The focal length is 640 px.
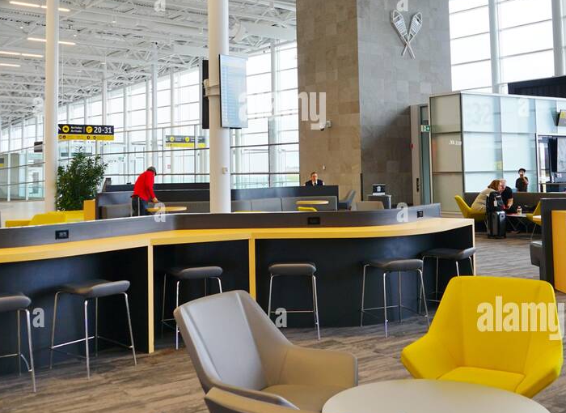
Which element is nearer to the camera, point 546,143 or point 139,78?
point 546,143

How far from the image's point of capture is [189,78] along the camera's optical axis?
30.6m

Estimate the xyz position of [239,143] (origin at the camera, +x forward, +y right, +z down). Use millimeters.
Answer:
(24175, -1650, -2412)

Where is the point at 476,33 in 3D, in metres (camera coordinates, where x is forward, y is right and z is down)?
(19.26, 5.98, -5.33)

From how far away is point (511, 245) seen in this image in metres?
11.4

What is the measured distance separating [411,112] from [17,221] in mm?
10517

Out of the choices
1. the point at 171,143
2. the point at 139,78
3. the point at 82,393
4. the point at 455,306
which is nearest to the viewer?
the point at 455,306

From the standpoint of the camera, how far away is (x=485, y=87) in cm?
1889

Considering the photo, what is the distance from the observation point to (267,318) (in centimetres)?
339

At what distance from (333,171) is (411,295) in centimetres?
950

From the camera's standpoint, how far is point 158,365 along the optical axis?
4.94 metres

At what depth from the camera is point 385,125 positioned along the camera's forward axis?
15.6 m

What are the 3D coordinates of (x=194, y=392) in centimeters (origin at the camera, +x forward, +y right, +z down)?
(431, -58, 121)

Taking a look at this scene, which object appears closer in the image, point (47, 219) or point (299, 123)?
point (47, 219)

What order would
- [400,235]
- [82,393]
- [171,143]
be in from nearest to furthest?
1. [82,393]
2. [400,235]
3. [171,143]

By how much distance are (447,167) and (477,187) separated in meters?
0.83

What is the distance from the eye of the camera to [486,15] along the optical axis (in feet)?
62.3

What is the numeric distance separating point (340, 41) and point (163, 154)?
10292 mm

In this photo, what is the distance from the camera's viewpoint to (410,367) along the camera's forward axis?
10.4 feet

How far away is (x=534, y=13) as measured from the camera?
1781 centimetres

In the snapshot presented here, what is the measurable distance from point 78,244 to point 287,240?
6.57 ft

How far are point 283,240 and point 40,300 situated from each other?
2192 mm
